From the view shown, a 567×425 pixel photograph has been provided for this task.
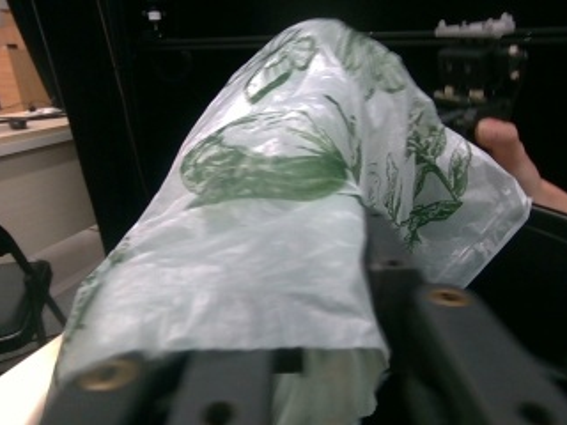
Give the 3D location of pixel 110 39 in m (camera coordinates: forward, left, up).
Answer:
(1.372, 0.621, 0.621)

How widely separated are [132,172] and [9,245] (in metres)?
0.769

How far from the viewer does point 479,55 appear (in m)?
0.302

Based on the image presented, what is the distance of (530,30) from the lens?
38.62 inches

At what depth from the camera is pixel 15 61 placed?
339.4 cm

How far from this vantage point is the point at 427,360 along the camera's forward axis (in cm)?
6.6

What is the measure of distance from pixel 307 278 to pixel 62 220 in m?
1.876

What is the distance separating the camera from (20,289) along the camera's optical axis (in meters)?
1.041

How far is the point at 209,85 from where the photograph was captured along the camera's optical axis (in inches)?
58.71

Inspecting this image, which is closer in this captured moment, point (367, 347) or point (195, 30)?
point (367, 347)

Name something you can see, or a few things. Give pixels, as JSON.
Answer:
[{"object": "film", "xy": [266, 247]}]

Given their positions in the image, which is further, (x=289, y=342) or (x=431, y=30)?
(x=431, y=30)

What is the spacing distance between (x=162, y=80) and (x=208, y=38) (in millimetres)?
333

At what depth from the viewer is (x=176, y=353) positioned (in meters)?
0.068

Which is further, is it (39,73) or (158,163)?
(39,73)

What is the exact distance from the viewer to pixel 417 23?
109.9cm

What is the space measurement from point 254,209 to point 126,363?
1.68 inches

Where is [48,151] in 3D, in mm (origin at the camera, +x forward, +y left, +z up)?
(1573, 965, 252)
